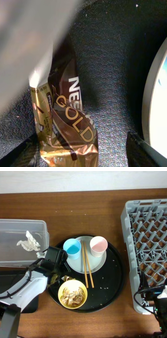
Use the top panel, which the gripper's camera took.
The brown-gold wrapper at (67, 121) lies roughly 2.1 centimeters from the fingertips.
